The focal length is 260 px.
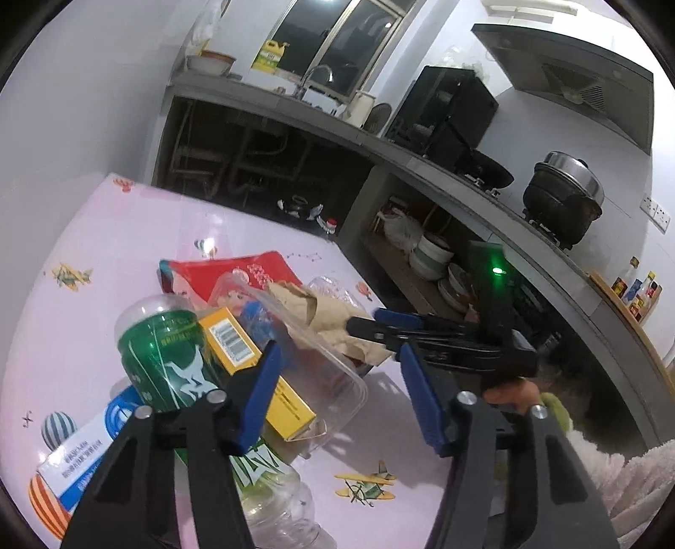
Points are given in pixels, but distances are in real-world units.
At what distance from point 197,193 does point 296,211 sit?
0.651m

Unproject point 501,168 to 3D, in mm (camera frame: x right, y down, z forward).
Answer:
(622, -411, 793)

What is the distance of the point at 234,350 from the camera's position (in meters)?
0.176

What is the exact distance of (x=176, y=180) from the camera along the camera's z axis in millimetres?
1222

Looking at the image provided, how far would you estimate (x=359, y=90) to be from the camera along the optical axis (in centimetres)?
145.7

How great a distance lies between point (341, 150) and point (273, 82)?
59.0 centimetres

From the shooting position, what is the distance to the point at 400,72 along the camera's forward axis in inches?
50.48

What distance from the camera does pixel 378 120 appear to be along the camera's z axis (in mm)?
1412

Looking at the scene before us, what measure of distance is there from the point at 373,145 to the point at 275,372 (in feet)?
3.748

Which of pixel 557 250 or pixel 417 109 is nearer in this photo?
pixel 557 250

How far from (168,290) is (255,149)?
3.928 feet

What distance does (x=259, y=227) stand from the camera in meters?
0.512

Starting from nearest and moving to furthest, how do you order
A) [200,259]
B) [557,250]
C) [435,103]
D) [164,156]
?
[200,259]
[557,250]
[164,156]
[435,103]

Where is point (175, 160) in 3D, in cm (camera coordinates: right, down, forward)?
(-90.5, -64.8, 115.0)

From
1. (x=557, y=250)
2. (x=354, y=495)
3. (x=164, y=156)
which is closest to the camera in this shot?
(x=354, y=495)

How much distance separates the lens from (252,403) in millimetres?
79

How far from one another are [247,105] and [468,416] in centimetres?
112.6

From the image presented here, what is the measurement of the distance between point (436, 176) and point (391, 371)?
0.666m

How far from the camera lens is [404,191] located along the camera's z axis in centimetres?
111.0

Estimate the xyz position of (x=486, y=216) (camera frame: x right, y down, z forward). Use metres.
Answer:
(0.404, -0.162, 0.615)

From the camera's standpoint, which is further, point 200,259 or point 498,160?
point 498,160

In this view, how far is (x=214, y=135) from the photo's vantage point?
46.26 inches

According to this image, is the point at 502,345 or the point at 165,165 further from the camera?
the point at 165,165
